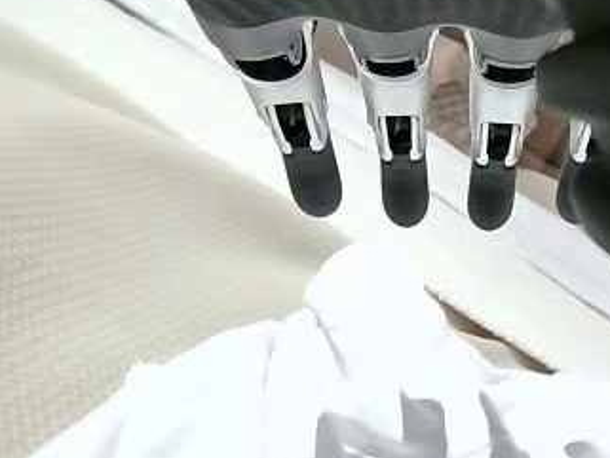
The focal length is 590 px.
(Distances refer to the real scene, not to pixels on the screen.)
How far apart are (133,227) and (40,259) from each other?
0.147 ft

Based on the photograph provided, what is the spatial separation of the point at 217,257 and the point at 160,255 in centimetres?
2.6

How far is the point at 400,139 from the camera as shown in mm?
163

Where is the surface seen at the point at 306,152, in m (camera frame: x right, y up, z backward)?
(0.002, 0.019, -0.158)

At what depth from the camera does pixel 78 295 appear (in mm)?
167

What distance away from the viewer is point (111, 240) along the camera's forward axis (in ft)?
0.648

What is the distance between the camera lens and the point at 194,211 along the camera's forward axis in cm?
24.7

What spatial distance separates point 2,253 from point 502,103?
12.6 centimetres

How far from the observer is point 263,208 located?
287 mm

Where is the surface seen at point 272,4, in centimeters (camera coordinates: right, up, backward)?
(-0.3, 3.1, -9.6)

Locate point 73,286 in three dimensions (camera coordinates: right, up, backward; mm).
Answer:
(-57, -16, -169)

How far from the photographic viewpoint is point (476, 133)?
158 mm

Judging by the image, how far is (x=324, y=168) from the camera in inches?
6.45

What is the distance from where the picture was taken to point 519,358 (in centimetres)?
29.6

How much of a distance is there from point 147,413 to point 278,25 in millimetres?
92

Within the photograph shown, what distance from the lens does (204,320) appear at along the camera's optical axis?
0.189 meters

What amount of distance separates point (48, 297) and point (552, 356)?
0.860ft
